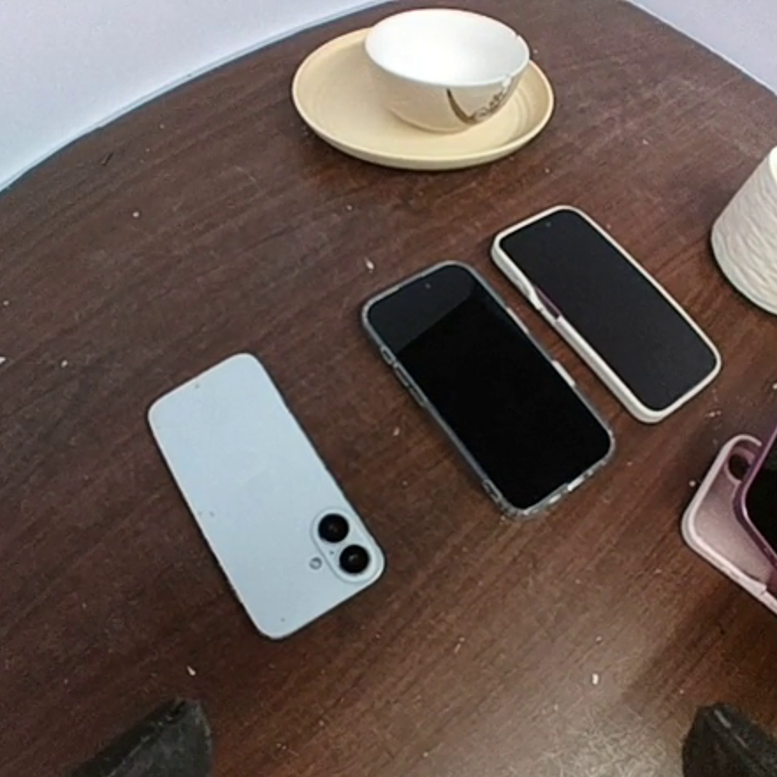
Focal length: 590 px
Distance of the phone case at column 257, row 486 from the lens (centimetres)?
Its depth is about 28.4 centimetres.
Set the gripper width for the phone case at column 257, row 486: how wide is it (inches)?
Looks like 2.7 inches.
